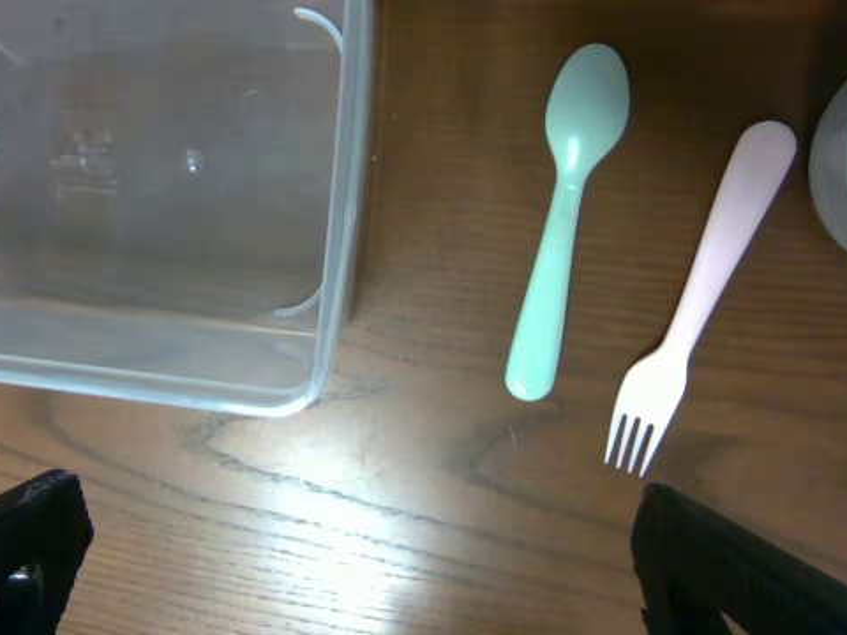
**Please report the distance between the fingertips and the pale pink fork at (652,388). A rough figure will do.**
21 cm.

**How far to go forward till I'm level with the mint green spoon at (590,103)? A rough figure will do.**
19 cm.

**Does the end effector need a leftward or rightward shift to align with the container at (80,159)?**
Left.

**you need to point at the container at (80,159) - up or down in your camera picture?**
Up.

